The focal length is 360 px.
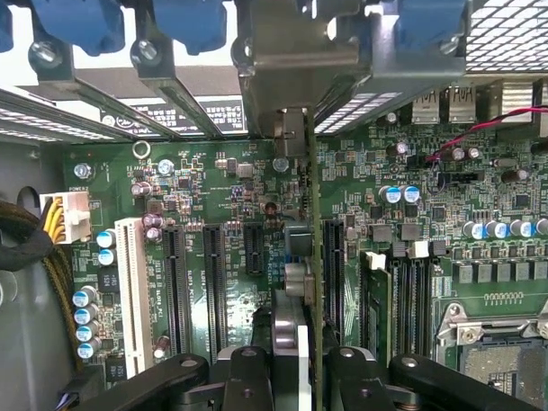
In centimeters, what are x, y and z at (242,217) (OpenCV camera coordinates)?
(-1.6, 0.6, 18.3)

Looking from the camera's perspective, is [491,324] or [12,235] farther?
[491,324]

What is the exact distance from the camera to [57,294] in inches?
6.89

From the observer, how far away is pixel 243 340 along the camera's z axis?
0.186m

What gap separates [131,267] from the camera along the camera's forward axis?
0.562 feet

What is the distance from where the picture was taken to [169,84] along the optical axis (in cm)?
7.9

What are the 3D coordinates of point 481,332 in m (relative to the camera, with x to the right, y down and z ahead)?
(0.113, 0.069, 0.190)

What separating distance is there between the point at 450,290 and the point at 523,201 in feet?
0.203

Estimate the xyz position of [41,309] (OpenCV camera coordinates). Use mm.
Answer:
(-110, 50, 164)

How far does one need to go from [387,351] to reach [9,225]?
0.568ft

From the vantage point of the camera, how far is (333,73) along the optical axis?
7.6 centimetres

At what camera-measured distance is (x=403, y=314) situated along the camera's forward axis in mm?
188

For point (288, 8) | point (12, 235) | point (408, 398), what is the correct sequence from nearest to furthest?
point (288, 8), point (408, 398), point (12, 235)

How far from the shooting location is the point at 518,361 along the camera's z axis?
194 millimetres

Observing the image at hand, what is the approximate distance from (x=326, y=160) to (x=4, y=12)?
0.464 ft

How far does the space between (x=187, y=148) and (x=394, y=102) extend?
0.109 metres

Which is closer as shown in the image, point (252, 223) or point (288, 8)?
point (288, 8)

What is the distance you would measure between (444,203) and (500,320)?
0.073 m

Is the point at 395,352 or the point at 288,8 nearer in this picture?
the point at 288,8

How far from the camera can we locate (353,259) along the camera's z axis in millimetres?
186

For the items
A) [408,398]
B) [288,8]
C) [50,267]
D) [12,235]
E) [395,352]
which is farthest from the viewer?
[395,352]

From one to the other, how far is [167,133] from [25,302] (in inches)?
3.88

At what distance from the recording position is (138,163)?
0.583ft
